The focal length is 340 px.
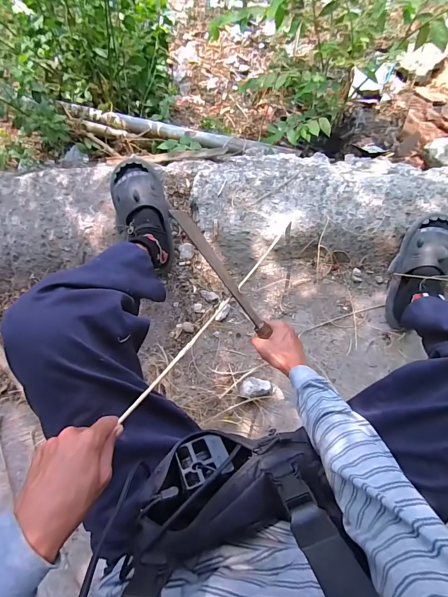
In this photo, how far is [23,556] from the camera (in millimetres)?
300

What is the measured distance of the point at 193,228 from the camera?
2.080 ft

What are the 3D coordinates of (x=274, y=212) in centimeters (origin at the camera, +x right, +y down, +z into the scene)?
(13.4, -23.0, 91.1)

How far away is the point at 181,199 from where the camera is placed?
3.378 feet

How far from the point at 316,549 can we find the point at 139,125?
1.401m

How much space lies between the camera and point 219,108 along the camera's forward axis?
160.7 centimetres

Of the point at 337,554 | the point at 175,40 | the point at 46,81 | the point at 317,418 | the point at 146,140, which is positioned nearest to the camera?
the point at 337,554

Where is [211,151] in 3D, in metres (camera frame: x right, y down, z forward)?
(-0.041, -0.471, 1.092)

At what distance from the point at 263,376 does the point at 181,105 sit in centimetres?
140.4

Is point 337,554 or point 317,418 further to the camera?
point 317,418

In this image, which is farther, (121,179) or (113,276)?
(121,179)

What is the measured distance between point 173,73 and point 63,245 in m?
1.289

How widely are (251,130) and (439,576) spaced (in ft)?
5.260

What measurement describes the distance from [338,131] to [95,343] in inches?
50.68

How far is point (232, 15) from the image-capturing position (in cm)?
113.0

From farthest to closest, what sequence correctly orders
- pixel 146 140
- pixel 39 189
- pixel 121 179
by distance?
pixel 146 140, pixel 39 189, pixel 121 179

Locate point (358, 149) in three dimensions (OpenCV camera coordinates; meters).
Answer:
(0.559, -0.621, 1.414)

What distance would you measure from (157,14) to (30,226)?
1159 millimetres

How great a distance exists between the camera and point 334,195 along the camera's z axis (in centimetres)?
90.3

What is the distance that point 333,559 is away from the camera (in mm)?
283

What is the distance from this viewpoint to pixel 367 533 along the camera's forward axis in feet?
1.190

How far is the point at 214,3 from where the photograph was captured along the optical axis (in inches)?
71.15

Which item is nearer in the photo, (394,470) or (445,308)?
(394,470)
